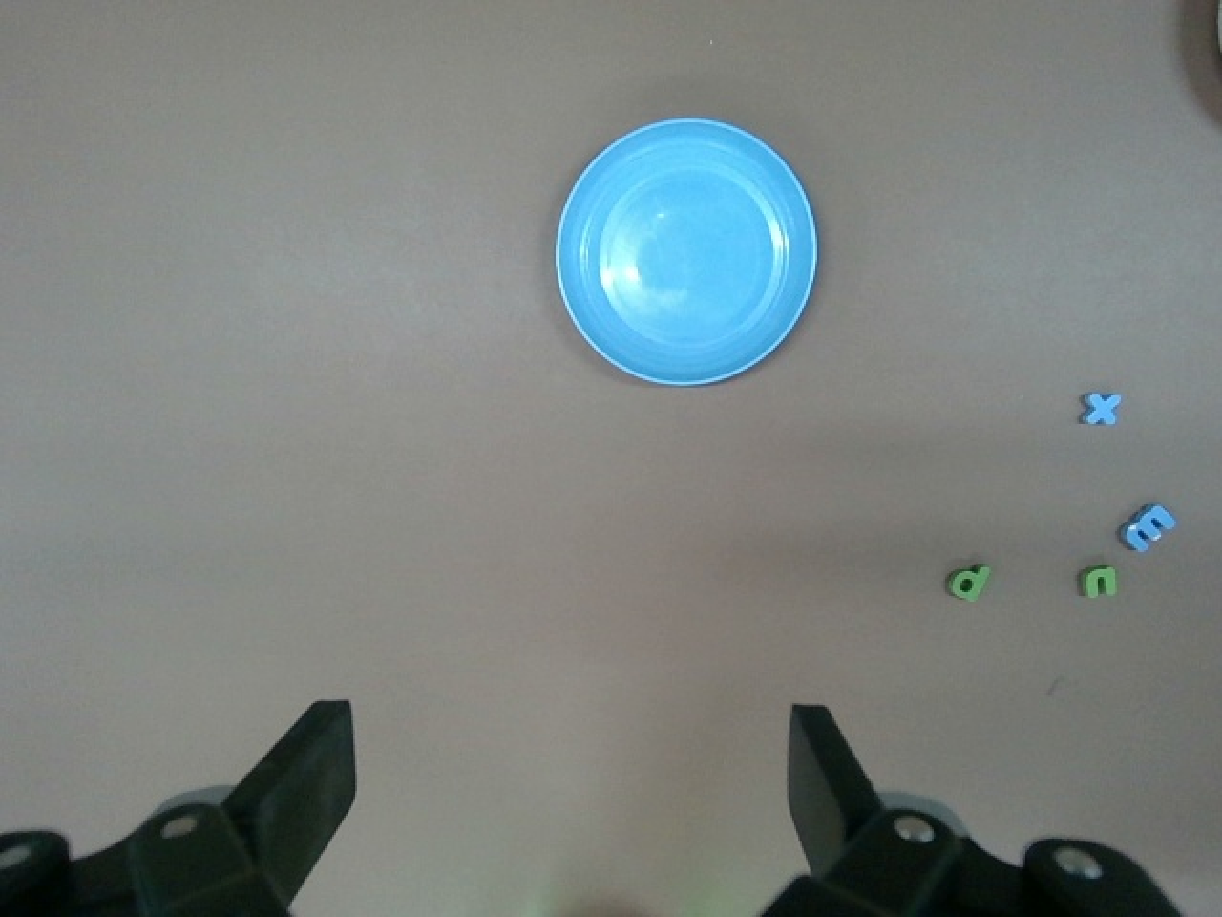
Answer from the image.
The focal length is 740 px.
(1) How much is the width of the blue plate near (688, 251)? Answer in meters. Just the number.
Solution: 0.202
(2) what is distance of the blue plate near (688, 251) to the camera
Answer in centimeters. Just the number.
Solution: 58.4
